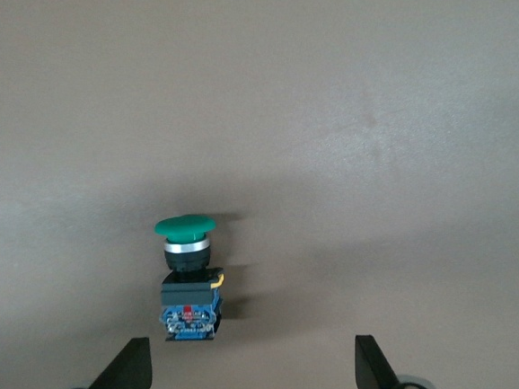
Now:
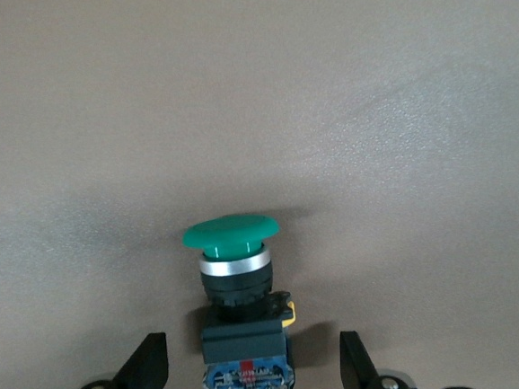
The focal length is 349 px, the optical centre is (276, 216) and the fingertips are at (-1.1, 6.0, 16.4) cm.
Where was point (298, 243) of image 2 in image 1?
[232, 237]
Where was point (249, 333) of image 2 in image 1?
[190, 289]
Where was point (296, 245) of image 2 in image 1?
[231, 238]
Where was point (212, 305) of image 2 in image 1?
[169, 270]
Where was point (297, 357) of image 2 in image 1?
[226, 311]
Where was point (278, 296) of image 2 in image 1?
[215, 270]
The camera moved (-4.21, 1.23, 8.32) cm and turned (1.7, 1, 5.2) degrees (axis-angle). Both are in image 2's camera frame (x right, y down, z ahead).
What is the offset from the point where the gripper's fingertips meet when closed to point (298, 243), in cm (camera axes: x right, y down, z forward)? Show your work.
Match in image 1: (232, 237)
Lens distortion: small
Without the rotation = (232, 237) rotated by (-1.7, -1, -5.2) degrees = (228, 252)
Disparity in x = 228 − 298 = -70 px
Pixels from centre = 228 − 276 = -48 px
Depth = (focal length × move right − pixels from centre × move ahead) ÷ disparity = (349 × (-4.21) − (-48) × 8.32) ÷ (-70) = (-1469.29 − (-399.36)) ÷ (-70) = -1069.93 ÷ (-70) = 15.3 cm
Right of the camera = (x − centre x) × depth ÷ focal length = (298 − 276) × 15.3 ÷ 349 = 1.0 cm
Down from the camera = (y − centre y) × depth ÷ focal length = (243 − 216) × 15.3 ÷ 349 = 1.2 cm
Offset = (right, down, depth) − fingertips = (1.0, 1.2, 15.3) − (-1.1, 6.0, 16.4) = (2.1, -4.8, -1.1) cm
If I closed now, would that point be between the fingertips? no
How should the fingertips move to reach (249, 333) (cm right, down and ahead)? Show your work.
Match in image 1: (190, 289)
Lens distortion: small
Without the rotation = (190, 289) rotated by (-1.7, -1, -5.2) degrees = (190, 308)
Disparity in x = 190 − 249 = -59 px
Pixels from centre = 190 − 276 = -86 px
Depth = (focal length × move right − pixels from centre × move ahead) ÷ disparity = (349 × (-4.21) − (-86) × 8.32) ÷ (-59) = (-1469.29 − (-715.52)) ÷ (-59) = -753.77 ÷ (-59) = 12.8 cm
Right of the camera = (x − centre x) × depth ÷ focal length = (249 − 276) × 12.8 ÷ 349 = -1.0 cm
Down from the camera = (y − centre y) × depth ÷ focal length = (333 − 216) × 12.8 ÷ 349 = 4.3 cm
Offset = (right, down, depth) − fingertips = (-1.0, 4.3, 12.8) − (-1.1, 6.0, 16.4) = (0.1, -1.7, -3.6) cm
If I closed now, would that point be between the fingertips? no
